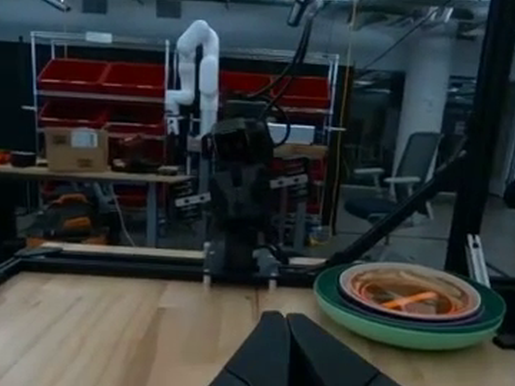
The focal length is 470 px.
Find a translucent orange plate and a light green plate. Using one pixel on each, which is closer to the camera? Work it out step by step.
Translucent orange plate: at (408, 290), depth: about 68.0 cm
Light green plate: at (414, 338), depth: about 55.2 cm
Depths: 55.2 < 68.0
Answer: light green plate
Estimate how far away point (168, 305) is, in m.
0.67
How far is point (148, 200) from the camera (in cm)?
345.0
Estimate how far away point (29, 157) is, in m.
3.29
